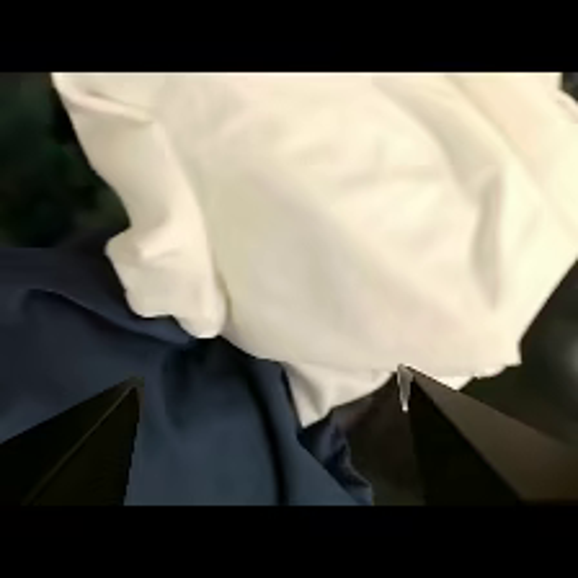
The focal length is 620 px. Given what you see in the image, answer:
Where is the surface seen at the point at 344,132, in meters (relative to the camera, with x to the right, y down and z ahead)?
(0.028, -0.062, 0.232)

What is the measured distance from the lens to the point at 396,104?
244mm

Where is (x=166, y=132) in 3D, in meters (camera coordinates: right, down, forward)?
(-0.038, -0.061, 0.227)

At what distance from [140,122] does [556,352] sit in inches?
11.64

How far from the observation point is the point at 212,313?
0.856 feet

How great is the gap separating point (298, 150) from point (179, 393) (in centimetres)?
13.0

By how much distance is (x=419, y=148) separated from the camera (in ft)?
0.815

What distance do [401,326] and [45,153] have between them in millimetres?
163

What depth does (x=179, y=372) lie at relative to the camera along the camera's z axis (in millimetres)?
293

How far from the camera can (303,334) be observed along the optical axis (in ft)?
0.877

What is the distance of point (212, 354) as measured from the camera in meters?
0.296

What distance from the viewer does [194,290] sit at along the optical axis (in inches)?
9.99

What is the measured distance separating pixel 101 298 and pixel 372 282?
0.369ft

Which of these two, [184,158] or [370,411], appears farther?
[370,411]

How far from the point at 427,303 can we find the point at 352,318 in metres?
0.033

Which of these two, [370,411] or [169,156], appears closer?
[169,156]

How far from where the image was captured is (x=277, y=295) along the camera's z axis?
10.07 inches

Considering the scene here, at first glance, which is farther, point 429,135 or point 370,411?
point 370,411

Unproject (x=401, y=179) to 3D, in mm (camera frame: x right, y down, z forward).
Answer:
(52, -47, 244)

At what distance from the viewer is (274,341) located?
0.890ft

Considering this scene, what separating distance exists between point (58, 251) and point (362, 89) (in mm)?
139
